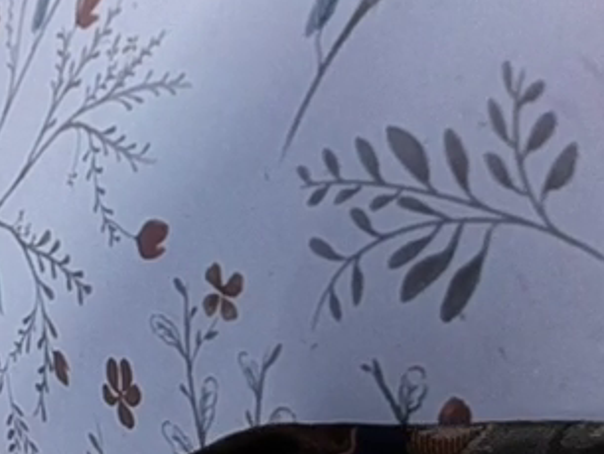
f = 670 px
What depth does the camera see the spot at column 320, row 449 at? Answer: I'd say 93 mm.
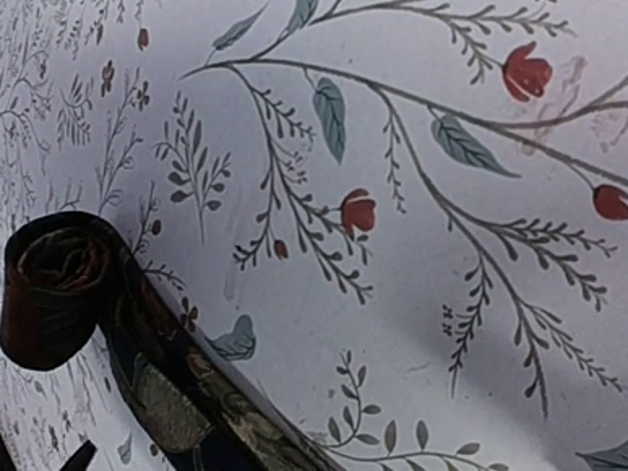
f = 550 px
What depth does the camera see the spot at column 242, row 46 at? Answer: I'd say 169 mm.
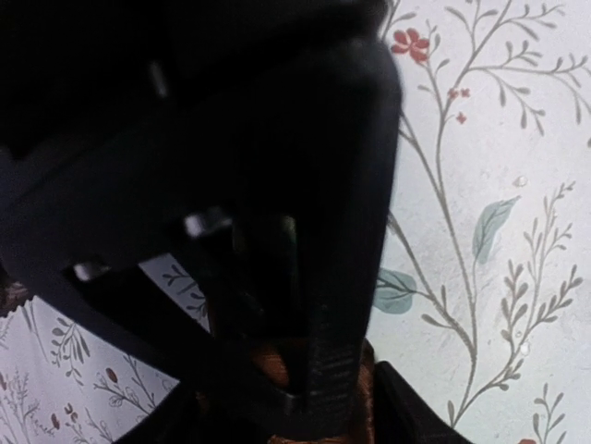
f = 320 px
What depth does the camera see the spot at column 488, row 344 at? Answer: I'd say 87 mm.
